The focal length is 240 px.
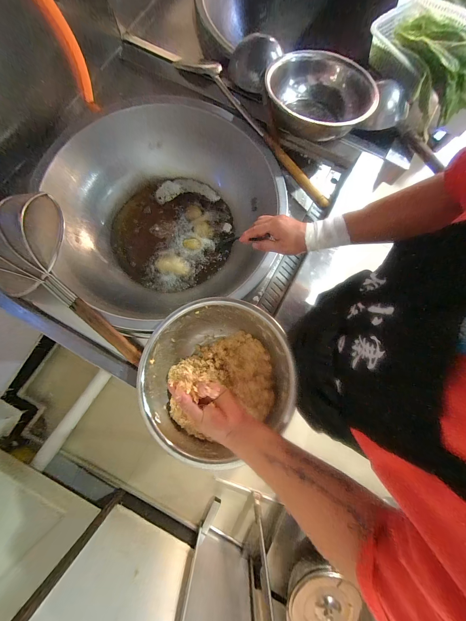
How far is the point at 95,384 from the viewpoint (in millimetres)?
1478

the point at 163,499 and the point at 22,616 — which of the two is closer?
the point at 22,616

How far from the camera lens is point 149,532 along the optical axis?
1088mm

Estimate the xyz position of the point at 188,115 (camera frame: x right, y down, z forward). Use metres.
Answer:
(-0.154, -0.672, 0.811)

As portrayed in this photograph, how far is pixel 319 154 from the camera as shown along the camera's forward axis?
814mm

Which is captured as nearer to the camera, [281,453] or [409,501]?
[409,501]

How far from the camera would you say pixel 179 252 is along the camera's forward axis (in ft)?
2.883

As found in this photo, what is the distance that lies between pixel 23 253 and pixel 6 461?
42.93 inches

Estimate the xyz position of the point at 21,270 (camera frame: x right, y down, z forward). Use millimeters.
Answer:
(-543, -102, 603)

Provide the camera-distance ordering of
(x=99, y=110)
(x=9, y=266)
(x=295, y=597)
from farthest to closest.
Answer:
(x=295, y=597) > (x=99, y=110) > (x=9, y=266)

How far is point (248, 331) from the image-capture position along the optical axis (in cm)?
64.7

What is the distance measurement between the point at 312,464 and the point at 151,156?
41.59 inches

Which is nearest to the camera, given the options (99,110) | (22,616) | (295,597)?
(22,616)

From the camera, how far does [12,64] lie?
28.94 inches

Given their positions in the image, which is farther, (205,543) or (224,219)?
(205,543)

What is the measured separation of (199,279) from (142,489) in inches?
47.02

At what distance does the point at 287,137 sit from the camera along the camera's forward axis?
815mm

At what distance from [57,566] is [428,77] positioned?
1.923 m

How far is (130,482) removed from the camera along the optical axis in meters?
1.261

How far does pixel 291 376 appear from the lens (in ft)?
1.722

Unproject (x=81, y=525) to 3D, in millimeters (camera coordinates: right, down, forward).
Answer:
(-616, 875, 957)

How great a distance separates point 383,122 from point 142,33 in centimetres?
109.1

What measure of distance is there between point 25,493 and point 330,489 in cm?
131.2
